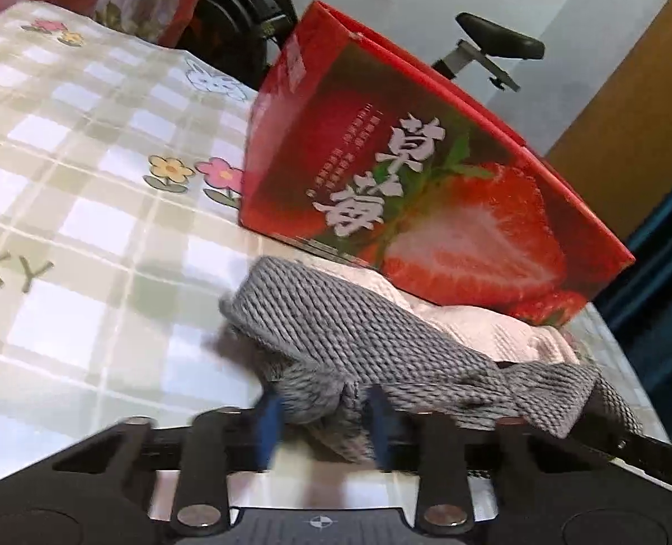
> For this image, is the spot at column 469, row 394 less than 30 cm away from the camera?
yes
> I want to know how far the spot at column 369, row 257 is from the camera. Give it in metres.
0.270 m
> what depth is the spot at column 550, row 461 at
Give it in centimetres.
7.7 cm
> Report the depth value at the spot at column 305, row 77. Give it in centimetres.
22.6 cm
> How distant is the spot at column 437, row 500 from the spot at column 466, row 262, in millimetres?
234 mm
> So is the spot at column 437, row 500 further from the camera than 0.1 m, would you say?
no
